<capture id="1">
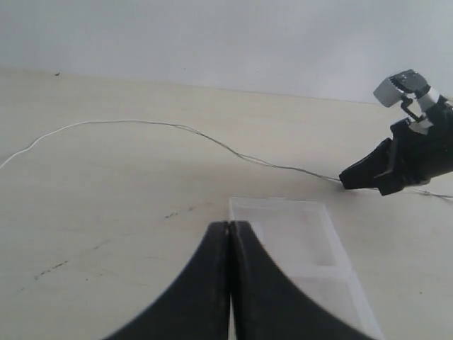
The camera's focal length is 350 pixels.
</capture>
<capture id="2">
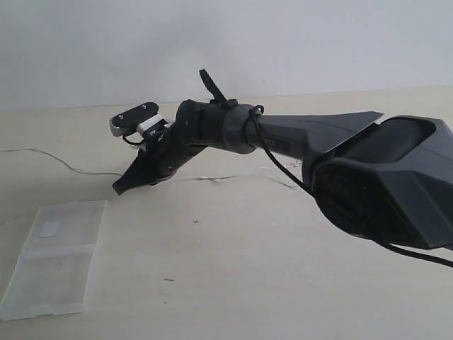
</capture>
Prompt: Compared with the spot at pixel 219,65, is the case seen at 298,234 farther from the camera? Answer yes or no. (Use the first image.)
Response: No

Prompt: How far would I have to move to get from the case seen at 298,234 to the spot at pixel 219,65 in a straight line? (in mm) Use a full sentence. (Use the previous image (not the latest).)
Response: Measured in 3D, the distance from the case seen at 298,234 to the spot at pixel 219,65 is 385 millimeters.

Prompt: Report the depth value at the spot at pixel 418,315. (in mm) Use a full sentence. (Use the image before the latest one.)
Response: From where the picture was taken, the spot at pixel 418,315 is about 310 millimeters away.

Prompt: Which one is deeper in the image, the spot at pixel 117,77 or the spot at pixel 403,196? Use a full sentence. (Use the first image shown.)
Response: Comparing the spot at pixel 117,77 and the spot at pixel 403,196, the more distant object is the spot at pixel 117,77.

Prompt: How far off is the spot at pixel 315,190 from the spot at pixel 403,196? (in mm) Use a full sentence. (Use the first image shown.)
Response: The real-world distance between the spot at pixel 403,196 and the spot at pixel 315,190 is approximately 116 millimeters.

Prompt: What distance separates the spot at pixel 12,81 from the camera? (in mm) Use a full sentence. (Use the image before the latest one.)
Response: The camera's distance to the spot at pixel 12,81 comes out to 609 millimeters.

